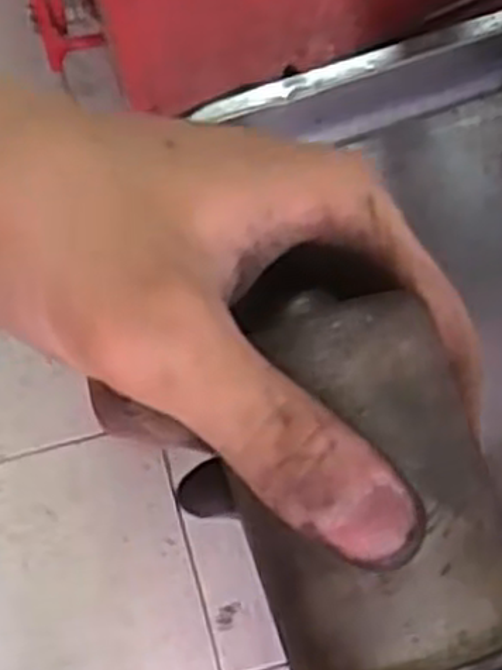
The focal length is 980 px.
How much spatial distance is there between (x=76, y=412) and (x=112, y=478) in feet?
0.19

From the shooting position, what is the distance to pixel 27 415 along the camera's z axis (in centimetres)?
74.5

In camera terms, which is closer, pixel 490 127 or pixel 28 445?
pixel 490 127

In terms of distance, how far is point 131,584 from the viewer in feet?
2.37

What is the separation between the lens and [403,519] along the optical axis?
0.16 m

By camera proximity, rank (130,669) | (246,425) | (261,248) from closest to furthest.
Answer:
(246,425) < (261,248) < (130,669)

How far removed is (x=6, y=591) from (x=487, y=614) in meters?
0.60

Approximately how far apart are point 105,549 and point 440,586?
58.6 cm

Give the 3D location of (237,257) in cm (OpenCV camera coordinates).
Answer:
(-0.3, -1.4, 18.7)

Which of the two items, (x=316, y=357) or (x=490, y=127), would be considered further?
(x=490, y=127)

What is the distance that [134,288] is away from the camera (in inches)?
6.30

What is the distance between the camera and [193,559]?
2.385ft

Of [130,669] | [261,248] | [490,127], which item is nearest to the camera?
[261,248]

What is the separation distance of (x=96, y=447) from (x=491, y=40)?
39.6 cm

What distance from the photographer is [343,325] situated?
0.588ft

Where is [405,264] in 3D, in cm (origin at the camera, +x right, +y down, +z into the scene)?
(3.2, -1.5, 20.7)

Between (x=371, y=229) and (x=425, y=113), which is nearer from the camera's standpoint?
(x=371, y=229)

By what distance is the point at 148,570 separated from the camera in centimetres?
72.4

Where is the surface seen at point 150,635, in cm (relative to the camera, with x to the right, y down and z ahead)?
(-7.4, 22.2, 71.0)

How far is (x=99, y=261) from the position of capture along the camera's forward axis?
0.527 feet

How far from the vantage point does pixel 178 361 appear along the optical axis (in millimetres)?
161

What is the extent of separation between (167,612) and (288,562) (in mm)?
564

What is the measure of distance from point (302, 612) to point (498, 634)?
0.04 m
